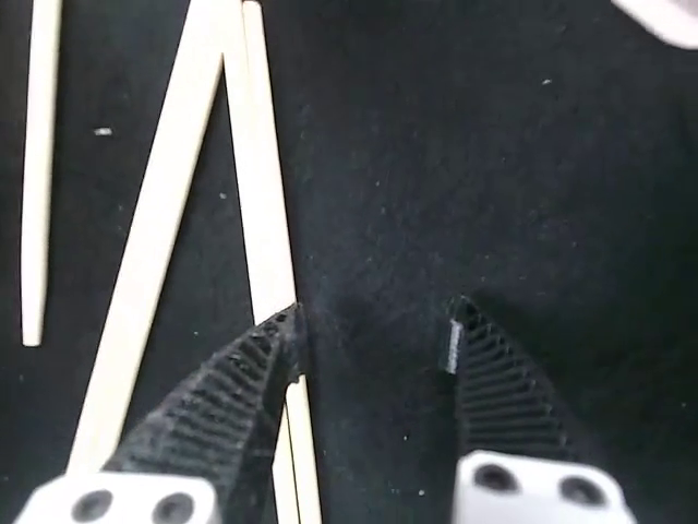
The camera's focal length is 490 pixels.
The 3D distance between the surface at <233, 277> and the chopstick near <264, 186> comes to 26 mm.
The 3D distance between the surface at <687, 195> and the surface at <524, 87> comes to 51 mm.
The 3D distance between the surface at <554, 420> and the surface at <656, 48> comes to 96 mm.
